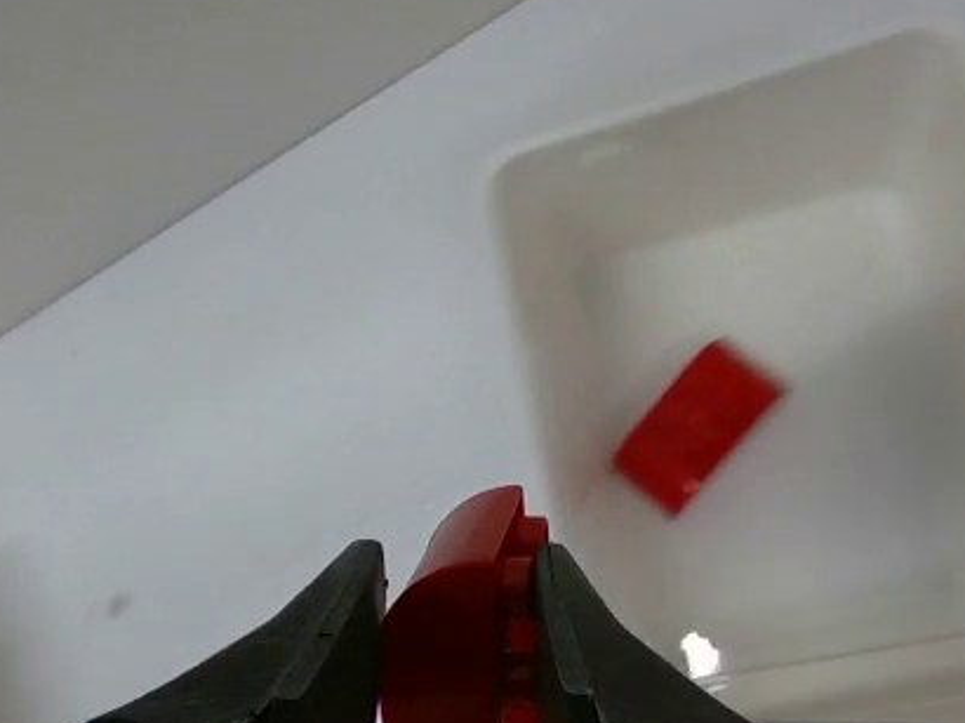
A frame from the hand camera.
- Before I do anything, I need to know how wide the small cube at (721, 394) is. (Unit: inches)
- 1.2 inches
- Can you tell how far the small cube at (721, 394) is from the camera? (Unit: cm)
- 33.0 centimetres
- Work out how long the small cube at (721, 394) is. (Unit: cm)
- 5.9 centimetres
